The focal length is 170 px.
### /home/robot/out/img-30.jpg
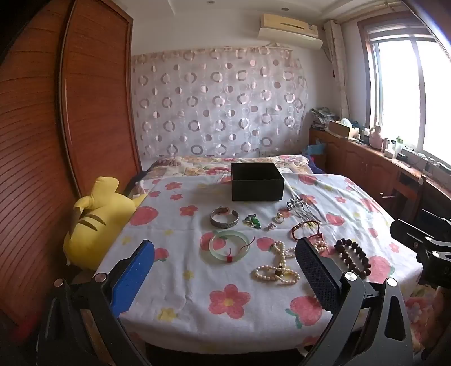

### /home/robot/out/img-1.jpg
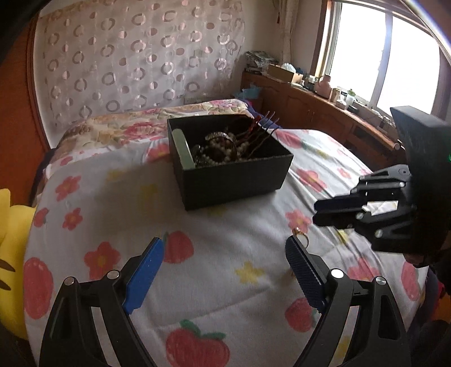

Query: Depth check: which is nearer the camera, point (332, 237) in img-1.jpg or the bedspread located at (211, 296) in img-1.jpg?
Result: bedspread located at (211, 296) in img-1.jpg
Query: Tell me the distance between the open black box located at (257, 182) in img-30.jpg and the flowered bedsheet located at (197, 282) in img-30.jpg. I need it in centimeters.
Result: 25.6
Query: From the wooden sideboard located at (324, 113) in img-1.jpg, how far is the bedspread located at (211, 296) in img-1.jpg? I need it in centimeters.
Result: 152.8
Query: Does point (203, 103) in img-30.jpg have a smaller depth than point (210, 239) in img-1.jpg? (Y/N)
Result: N.
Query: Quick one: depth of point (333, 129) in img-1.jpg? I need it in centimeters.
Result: 114.7
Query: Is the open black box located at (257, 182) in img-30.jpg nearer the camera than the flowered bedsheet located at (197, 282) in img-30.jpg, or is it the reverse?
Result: flowered bedsheet
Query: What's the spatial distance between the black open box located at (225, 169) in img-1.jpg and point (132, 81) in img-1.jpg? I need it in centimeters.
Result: 188.5
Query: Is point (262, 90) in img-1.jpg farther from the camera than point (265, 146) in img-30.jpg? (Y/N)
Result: N.
